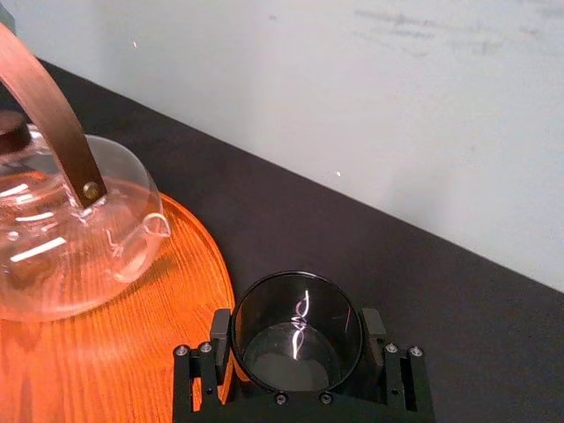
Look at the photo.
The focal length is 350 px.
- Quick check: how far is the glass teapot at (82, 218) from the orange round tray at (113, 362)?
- 0.094m
